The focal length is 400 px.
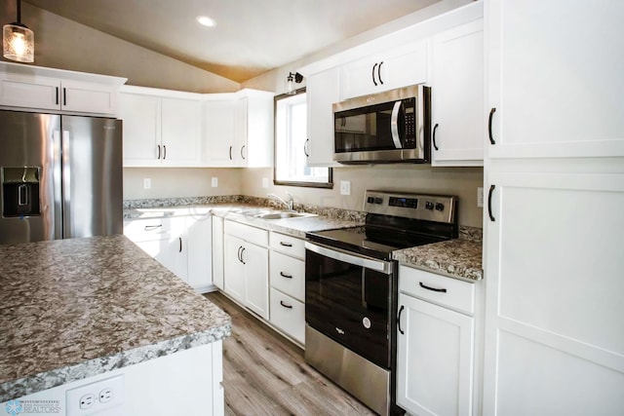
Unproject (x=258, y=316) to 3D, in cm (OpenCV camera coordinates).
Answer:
(-44, 89, 328)

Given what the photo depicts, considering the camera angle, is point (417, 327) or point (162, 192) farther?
point (162, 192)

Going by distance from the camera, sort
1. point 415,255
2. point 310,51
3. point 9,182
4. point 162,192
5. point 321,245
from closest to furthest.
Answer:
point 415,255
point 321,245
point 9,182
point 310,51
point 162,192

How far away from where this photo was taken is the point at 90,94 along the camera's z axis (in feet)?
11.2

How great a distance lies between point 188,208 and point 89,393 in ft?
10.6

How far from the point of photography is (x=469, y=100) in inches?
76.2

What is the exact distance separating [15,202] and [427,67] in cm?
302

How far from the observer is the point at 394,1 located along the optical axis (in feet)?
8.18

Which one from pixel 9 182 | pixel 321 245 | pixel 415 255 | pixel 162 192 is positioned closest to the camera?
pixel 415 255

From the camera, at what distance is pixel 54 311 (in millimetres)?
1054

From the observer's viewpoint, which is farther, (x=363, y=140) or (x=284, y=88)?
(x=284, y=88)

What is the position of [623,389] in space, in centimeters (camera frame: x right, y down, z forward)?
(98, 57, 125)

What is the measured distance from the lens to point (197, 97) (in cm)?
413

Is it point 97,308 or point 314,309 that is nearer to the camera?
point 97,308

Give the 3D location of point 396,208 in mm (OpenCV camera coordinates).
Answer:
(557, 0, 2635)

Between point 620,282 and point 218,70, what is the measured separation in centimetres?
420

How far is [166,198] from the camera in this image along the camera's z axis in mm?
4355

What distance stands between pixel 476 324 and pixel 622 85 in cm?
100

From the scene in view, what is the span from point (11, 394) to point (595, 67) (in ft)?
5.66

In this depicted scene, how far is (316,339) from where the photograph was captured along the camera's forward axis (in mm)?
2498

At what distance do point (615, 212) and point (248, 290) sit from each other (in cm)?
269

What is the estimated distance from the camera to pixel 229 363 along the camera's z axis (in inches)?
104

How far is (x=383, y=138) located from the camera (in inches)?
89.5
